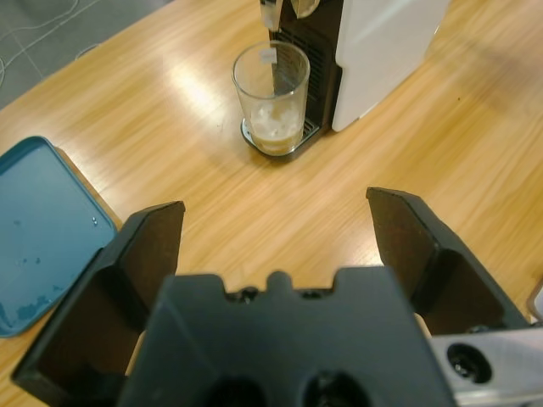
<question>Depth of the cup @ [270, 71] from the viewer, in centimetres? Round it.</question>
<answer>I'd estimate 27 centimetres.</answer>
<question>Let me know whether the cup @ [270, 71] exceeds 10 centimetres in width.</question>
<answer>No</answer>
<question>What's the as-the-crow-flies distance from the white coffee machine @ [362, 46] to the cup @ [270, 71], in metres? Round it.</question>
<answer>Straight line: 0.10 metres.</answer>
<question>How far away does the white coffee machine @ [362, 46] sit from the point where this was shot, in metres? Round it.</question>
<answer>Somewhere near 0.22 metres.</answer>
